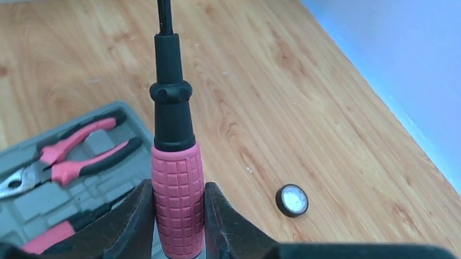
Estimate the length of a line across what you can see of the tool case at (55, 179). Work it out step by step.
Actual size ≈ 9.1 cm
Edges: (35, 137), (72, 215)
Size in the image = √((72 − 35)² + (215 − 137)²) = 86 px
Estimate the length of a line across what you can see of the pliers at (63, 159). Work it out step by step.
Actual size ≈ 4.3 cm
Edges: (57, 143), (72, 180)
Size in the image = √((72 − 57)² + (180 − 143)²) = 40 px
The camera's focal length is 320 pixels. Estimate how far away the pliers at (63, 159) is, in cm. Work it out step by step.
Distance = focal length × actual size / size in the image = 320 × 4.3 / 40 = 34.4 cm
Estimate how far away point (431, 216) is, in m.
0.50
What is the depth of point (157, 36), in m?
0.11
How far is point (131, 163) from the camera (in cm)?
37.4
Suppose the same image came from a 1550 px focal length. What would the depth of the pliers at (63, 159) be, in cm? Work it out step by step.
Distance = focal length × actual size / size in the image = 1550 × 4.3 / 40 = 166.6 cm
